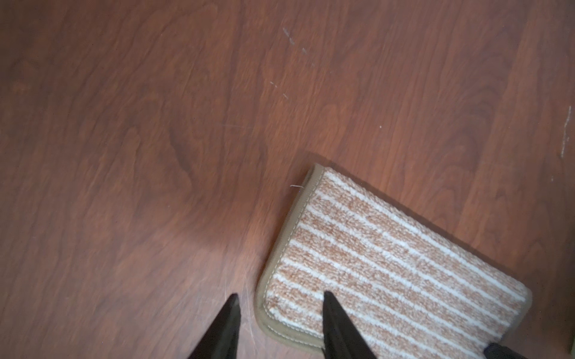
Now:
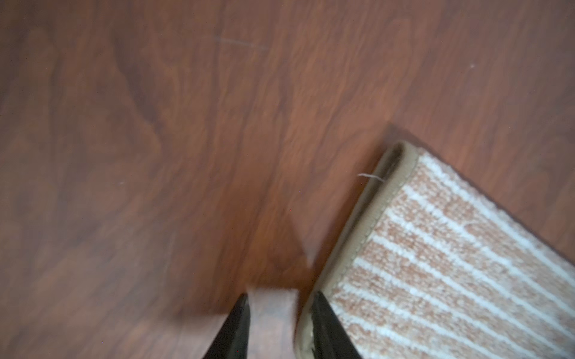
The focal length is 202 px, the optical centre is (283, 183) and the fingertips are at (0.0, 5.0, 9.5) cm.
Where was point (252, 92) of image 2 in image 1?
[243, 152]
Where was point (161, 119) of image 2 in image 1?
[192, 169]
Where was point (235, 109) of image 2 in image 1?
[234, 161]
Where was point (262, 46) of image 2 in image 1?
[248, 127]
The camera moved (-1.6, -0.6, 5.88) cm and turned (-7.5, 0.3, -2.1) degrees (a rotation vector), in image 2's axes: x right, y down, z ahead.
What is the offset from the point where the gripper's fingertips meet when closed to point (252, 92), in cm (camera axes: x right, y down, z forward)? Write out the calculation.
Match in image 1: (243, 152)
Lens distortion: small
Corrected for the turn = (243, 152) rotated by (7.5, -0.3, 2.1) degrees = (242, 123)
Parallax in y = 123 - 92 = 31 px
Pixels from centre = 123 - 183 = -60 px
Depth = (focal length * move down - pixels from centre * move ahead) / parallax = (202 * (-0.6) - (-60) * 5.88) / 31 = (-121.2 - (-352.8)) / 31 = 231.6 / 31 = 7.5 cm
Right of the camera: about -1.2 cm
Down from the camera: about -3.1 cm
Offset = (right, down, depth) - fingertips = (-1.2, -3.1, 7.5) - (0.0, 5.0, 9.5) = (-1.2, -8.1, -2.0) cm
Between the fingers? no
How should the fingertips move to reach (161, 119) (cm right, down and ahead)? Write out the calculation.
Match in image 1: (192, 169)
Lens distortion: small
Corrected for the turn = (192, 169) rotated by (7.5, -0.3, 2.1) degrees = (190, 139)
Parallax in x = 190 - 161 = 29 px
Pixels from centre = 190 - 283 = -93 px
Depth = (focal length * move right - pixels from centre * move ahead) / parallax = (202 * (-1.6) - (-93) * 5.88) / 29 = (-323.2 - (-546.84)) / 29 = 223.64 / 29 = 7.7 cm
Right of the camera: about -4.7 cm
Down from the camera: about -2.3 cm
Offset = (right, down, depth) - fingertips = (-4.7, -2.3, 7.7) - (0.0, 5.0, 9.5) = (-4.7, -7.3, -1.8) cm
Between the fingers? no
